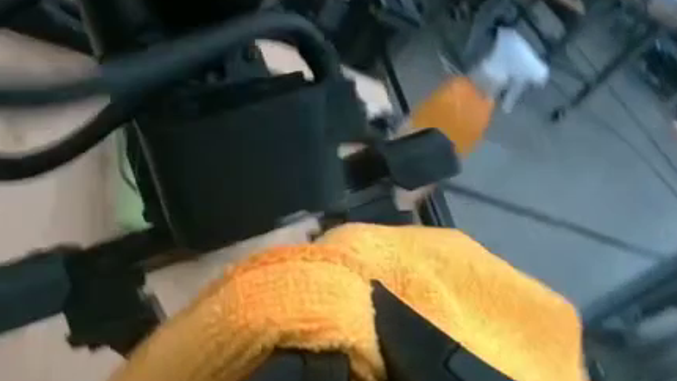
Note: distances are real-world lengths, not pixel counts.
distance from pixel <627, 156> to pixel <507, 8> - 4.8 feet
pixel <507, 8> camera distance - 12.8 feet
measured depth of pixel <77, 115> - 1.6 feet
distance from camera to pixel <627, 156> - 13.4 feet
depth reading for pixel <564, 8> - 11.4 feet
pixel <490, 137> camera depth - 10.0 feet
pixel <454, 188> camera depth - 8.3 feet
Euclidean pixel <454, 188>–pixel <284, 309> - 8.2 feet
